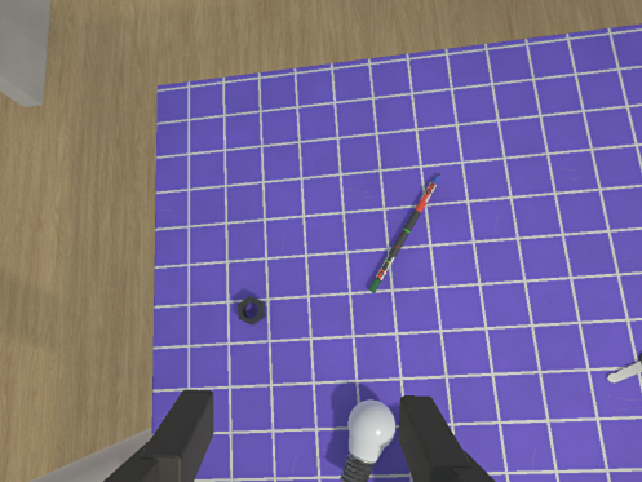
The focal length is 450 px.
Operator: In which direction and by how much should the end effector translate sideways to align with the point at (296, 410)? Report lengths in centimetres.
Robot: left by 1.3 cm
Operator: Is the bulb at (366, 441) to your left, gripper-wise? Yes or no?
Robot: no
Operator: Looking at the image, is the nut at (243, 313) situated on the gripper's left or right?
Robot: left
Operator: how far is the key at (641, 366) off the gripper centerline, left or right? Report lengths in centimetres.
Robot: right by 30.3 cm
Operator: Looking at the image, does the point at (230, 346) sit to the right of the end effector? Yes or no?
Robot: no
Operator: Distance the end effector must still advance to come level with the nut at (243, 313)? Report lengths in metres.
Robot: 0.310 m
